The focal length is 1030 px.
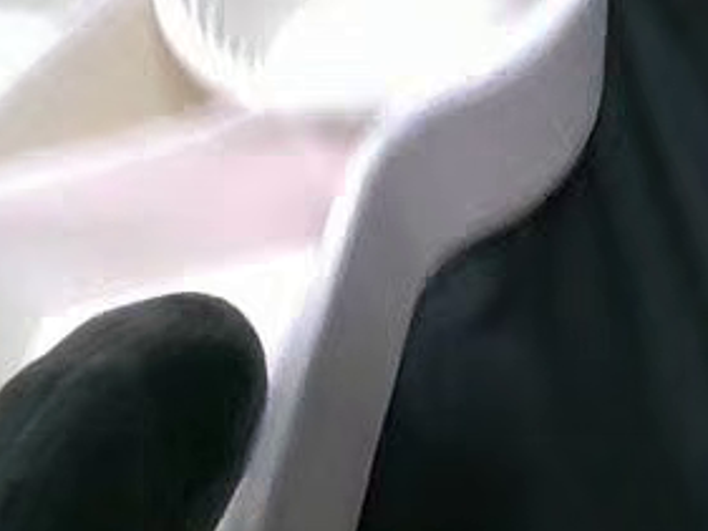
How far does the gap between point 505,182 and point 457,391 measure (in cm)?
3.3

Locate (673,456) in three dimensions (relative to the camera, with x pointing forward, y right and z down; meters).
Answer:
(0.132, 0.043, 0.026)

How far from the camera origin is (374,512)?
0.14 meters

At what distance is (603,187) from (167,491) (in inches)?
3.81

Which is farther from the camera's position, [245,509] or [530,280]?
[530,280]

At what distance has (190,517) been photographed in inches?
3.25

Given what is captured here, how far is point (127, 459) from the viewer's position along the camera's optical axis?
7.5cm

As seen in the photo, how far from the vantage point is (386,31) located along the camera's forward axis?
0.17 metres

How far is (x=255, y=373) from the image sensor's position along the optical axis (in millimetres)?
97

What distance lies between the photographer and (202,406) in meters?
0.09

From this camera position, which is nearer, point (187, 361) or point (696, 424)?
point (187, 361)

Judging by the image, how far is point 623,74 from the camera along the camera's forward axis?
0.16 meters

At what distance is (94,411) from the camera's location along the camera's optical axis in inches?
3.00

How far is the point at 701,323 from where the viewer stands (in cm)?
13.9

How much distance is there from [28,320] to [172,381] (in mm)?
88

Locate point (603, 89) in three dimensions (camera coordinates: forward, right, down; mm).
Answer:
(162, 40, -29)

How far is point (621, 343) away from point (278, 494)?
5.7 cm

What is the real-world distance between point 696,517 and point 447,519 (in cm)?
3.3

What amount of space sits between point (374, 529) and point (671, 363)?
4.7 centimetres

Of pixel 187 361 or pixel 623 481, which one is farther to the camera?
pixel 623 481

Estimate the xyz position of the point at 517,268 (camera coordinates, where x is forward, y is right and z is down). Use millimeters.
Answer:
(153, 25, 0)
